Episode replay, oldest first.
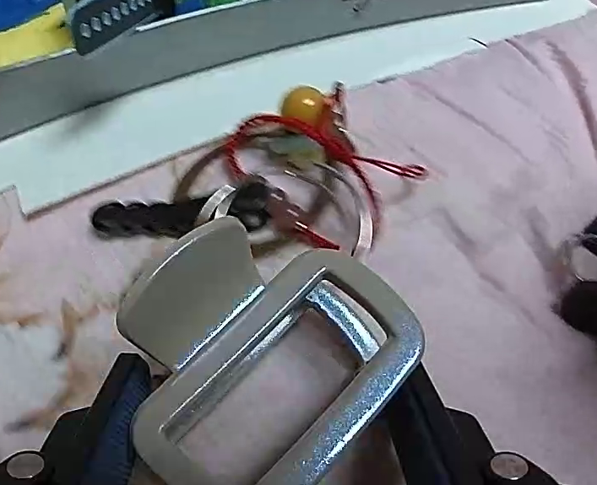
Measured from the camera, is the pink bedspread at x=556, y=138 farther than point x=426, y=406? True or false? true
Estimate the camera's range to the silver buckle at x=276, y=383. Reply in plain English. It's roughly 11 cm from the lens.
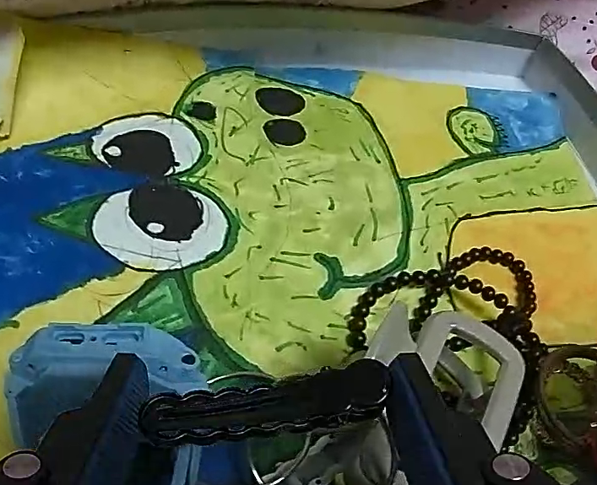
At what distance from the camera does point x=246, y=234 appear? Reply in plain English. Estimated at 21 cm.
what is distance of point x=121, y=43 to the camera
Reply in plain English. Looks like 24 cm.
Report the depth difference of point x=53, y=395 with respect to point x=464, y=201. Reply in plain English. Roughly -12 cm.
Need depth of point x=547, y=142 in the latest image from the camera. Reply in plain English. Roughly 28 cm.
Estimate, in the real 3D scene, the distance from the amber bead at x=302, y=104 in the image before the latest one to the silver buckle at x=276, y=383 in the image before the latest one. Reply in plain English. I'd say 11 cm.
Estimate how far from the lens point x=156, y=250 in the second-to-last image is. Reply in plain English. Estimated at 16 cm.
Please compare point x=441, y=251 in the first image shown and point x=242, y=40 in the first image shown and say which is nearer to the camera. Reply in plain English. I'd say point x=441, y=251 in the first image shown.
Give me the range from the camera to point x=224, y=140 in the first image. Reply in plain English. I'd estimate 19 cm.
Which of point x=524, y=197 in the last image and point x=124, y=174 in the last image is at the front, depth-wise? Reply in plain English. It's point x=124, y=174 in the last image.
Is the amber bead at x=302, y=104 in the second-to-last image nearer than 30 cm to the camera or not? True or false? true
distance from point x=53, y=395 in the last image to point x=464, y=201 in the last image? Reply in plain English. I'd say 19 cm.
